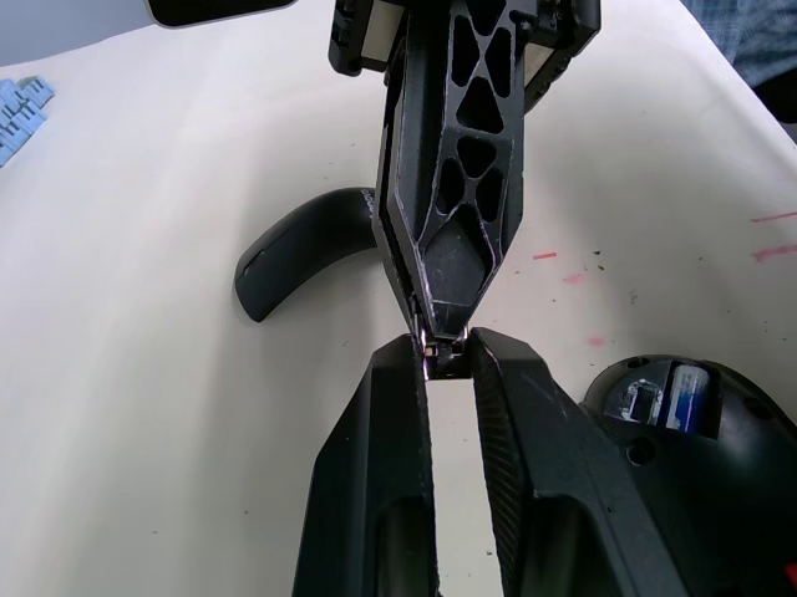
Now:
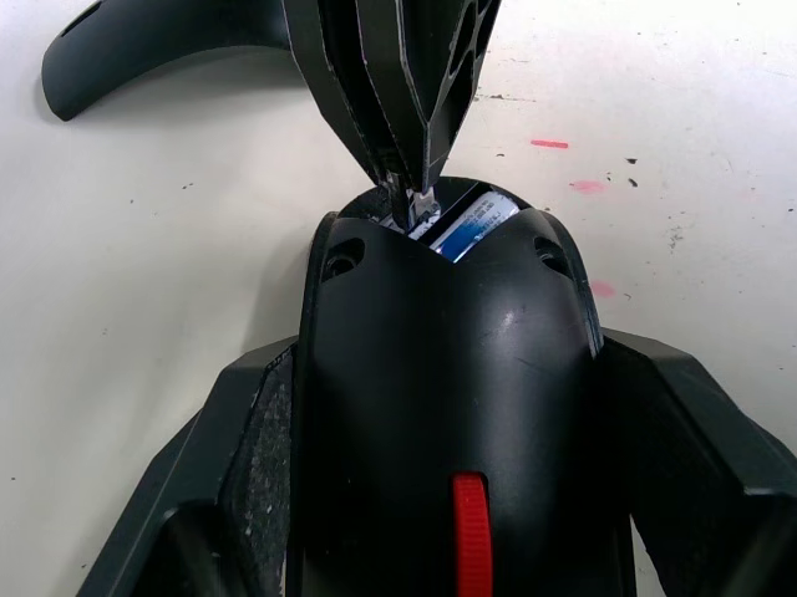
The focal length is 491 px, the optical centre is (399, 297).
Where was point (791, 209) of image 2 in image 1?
[700, 258]
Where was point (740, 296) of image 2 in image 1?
[677, 324]
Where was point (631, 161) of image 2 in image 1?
[597, 253]
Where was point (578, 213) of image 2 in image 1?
[572, 297]
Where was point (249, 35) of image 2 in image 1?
[352, 246]
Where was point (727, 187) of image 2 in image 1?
[659, 253]
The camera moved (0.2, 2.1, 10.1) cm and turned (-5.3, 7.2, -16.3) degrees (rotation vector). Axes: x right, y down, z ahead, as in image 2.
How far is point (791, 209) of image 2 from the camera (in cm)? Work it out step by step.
In image 1: (700, 258)
Lens distortion: too large to triangulate
Estimated depth ≈ 13.4 cm
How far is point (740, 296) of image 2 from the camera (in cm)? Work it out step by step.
In image 1: (677, 324)
Lens distortion: small
With the camera's turn undone = (677, 324) rotated by (5.3, -7.2, 16.3) degrees = (589, 342)
Disparity in x = 589 - 740 = -151 px
Pixels from centre = 589 - 399 = 190 px
Depth = (focal length * move right - pixels from centre * move ahead) / disparity = (491 * 0.2 - 190 * 10.1) / (-151) = (98.2 - 1919) / (-151) = -1820.8 / (-151) = 12.1 cm
